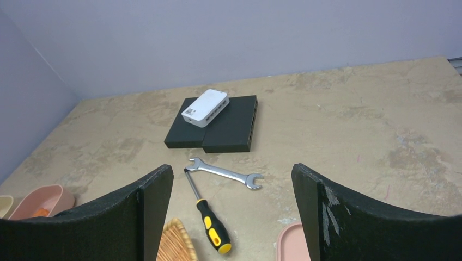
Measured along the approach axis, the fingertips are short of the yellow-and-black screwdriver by 5.6 cm.
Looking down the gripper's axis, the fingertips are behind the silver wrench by 20.5 cm.
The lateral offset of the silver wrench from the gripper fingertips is 7.2 cm left.
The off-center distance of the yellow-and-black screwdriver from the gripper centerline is 2.7 cm left.
